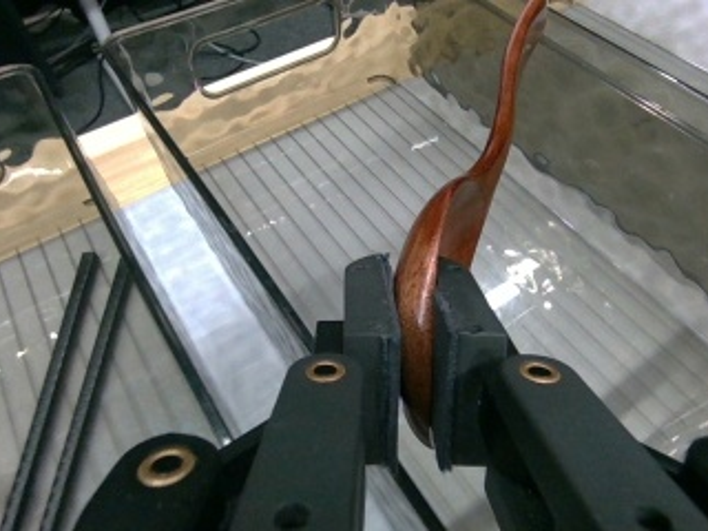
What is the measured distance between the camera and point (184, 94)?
23.6 cm

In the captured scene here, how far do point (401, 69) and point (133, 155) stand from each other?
0.538 feet

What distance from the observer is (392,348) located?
0.079 meters

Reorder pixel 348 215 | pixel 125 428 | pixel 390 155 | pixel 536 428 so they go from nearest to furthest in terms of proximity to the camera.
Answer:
pixel 536 428
pixel 125 428
pixel 348 215
pixel 390 155

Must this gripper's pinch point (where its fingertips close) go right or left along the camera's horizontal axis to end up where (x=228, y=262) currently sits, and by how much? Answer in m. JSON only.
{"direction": "left", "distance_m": 0.068}

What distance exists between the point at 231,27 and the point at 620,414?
0.788ft

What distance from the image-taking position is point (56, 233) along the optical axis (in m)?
0.236

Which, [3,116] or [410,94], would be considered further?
[410,94]

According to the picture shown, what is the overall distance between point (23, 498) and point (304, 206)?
16.4cm

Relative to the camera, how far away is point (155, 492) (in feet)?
0.176

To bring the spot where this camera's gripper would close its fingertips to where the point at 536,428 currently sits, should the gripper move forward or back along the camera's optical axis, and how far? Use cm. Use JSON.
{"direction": "back", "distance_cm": 5.3}

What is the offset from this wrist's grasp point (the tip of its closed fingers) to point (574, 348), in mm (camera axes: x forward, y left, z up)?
(86, -81, -27)

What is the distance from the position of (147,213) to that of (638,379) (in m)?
0.237

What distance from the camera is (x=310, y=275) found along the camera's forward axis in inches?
8.80

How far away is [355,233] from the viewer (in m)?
0.236

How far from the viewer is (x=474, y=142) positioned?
0.267 m

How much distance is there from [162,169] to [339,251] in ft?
0.343

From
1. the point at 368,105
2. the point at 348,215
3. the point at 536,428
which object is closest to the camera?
the point at 536,428

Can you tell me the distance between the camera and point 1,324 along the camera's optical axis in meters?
0.209

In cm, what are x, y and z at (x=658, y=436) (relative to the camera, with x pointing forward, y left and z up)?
(17.9, -11.6, -6.5)

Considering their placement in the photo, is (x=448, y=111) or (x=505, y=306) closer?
(x=505, y=306)

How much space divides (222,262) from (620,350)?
17.9 centimetres

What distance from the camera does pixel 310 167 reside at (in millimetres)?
262

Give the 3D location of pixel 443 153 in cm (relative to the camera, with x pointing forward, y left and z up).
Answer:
(26.4, -4.9, 6.2)

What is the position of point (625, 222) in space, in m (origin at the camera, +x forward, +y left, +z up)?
(0.213, -0.122, 0.019)

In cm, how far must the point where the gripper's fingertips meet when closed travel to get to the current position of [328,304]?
10.4
